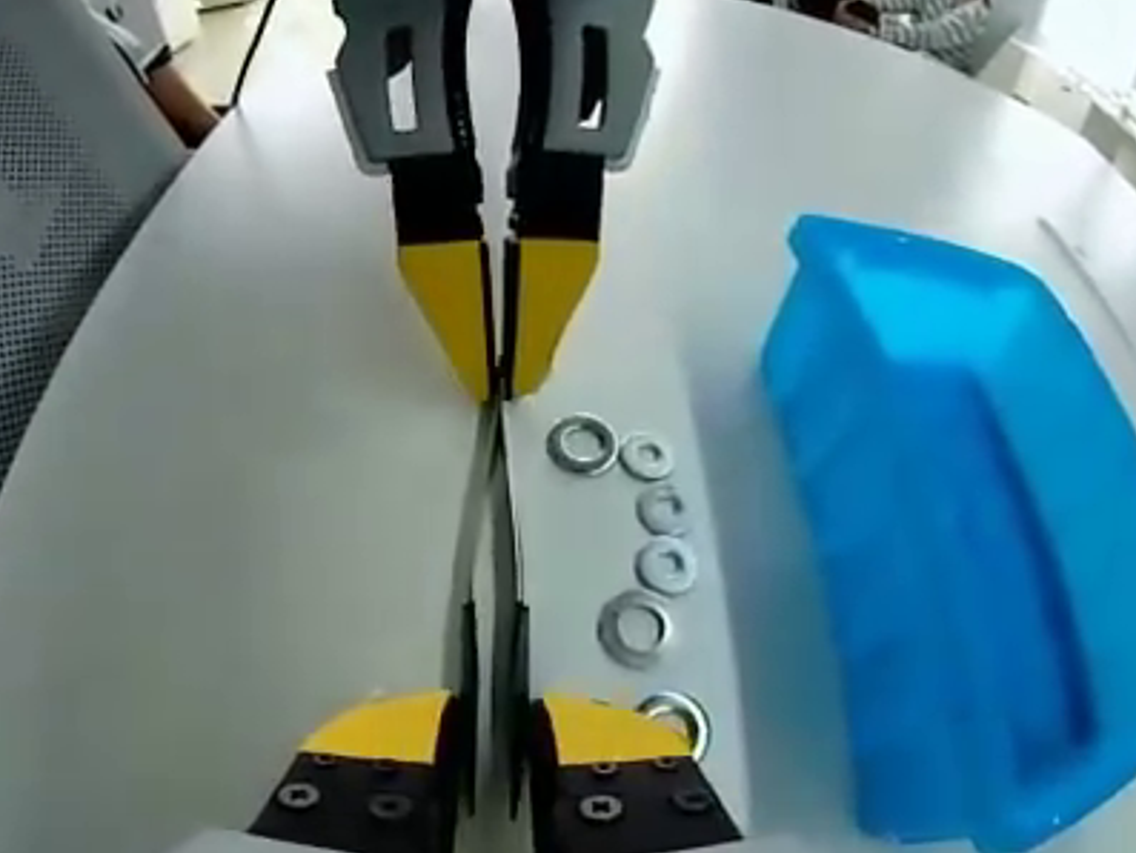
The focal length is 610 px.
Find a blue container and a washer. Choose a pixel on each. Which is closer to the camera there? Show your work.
Blue container: pixel (960, 668), depth ~ 8.1 cm
Washer: pixel (585, 447), depth ~ 16.5 cm
Compare the depths: 8.1 < 16.5
Closer: blue container
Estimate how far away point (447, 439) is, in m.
0.17
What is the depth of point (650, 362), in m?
0.18
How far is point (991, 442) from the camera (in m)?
0.17
